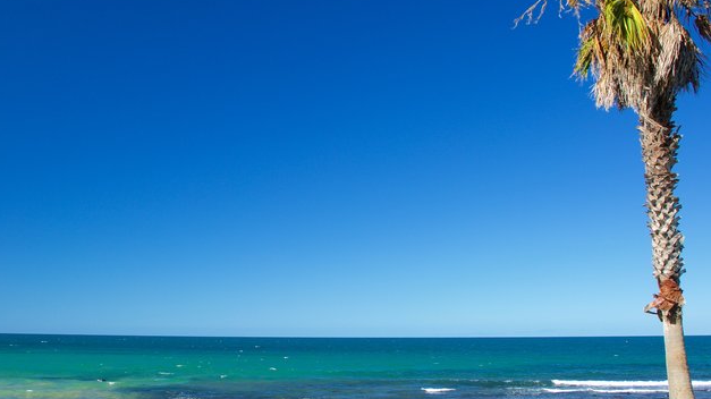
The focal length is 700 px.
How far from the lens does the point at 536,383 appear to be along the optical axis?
44431mm

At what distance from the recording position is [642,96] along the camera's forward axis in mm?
12740

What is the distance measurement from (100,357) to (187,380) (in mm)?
33815

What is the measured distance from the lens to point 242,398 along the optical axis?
34.9 meters

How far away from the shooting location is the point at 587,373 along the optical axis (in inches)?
2175

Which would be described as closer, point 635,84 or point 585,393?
point 635,84

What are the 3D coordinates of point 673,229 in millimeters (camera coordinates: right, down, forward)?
(5524, 511, 12673)

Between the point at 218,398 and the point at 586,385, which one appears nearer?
the point at 218,398

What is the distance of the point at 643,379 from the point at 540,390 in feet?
42.4

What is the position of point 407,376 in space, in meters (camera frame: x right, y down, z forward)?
(3.55, 12.30, 49.91)

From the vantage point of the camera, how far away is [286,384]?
43.4 meters

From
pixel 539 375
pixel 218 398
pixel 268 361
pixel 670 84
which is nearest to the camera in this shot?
pixel 670 84

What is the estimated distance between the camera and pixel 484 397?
34910 mm

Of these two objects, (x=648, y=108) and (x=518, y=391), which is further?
(x=518, y=391)

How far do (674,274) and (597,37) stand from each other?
4.43 meters

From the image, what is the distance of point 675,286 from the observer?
492 inches

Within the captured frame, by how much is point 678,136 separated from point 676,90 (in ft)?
2.77

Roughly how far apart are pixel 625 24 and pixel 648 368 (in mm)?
55041

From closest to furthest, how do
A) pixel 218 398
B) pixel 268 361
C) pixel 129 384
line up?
pixel 218 398 < pixel 129 384 < pixel 268 361

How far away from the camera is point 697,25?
510 inches

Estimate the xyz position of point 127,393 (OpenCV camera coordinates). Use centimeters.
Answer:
(-1141, 970, 3505)

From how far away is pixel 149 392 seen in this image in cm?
3602

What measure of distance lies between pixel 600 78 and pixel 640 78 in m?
0.77
